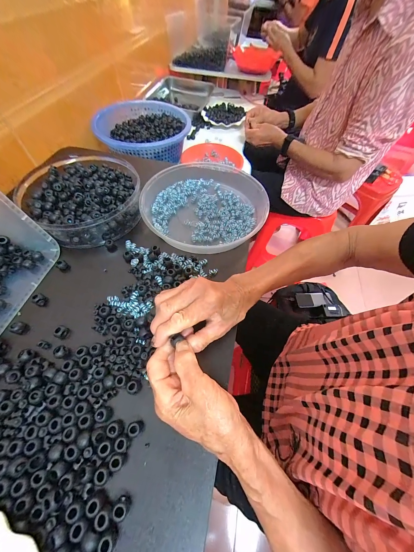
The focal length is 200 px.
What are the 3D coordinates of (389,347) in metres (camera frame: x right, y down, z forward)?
(0.176, 0.069, 0.195)

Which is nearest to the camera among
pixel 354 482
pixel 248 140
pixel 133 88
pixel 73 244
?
pixel 354 482

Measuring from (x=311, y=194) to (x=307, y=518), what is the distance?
792 millimetres

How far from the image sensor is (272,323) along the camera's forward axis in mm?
720

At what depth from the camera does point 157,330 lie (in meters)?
0.223

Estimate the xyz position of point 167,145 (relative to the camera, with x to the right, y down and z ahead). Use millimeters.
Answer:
(-108, -360, 558)

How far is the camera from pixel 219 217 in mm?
387

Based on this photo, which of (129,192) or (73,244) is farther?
(129,192)

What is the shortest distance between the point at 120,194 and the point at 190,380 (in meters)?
0.330

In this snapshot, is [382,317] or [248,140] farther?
[248,140]

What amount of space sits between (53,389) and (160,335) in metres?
0.141

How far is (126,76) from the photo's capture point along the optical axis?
0.960 m

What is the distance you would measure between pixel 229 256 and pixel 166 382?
0.711 feet

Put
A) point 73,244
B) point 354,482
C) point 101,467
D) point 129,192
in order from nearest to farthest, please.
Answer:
point 354,482 → point 101,467 → point 73,244 → point 129,192

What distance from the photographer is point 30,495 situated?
18.5cm

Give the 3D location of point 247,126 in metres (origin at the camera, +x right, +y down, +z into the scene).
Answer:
(0.150, -0.548, 0.740)

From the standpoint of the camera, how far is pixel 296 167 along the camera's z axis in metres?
0.726

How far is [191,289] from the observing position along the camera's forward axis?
0.225 meters

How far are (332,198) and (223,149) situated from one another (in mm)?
416

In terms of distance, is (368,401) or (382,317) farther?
(382,317)

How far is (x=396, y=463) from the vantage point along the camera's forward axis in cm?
14.8

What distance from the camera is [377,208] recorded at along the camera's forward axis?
3.403 feet

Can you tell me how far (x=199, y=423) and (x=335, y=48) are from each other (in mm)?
1302
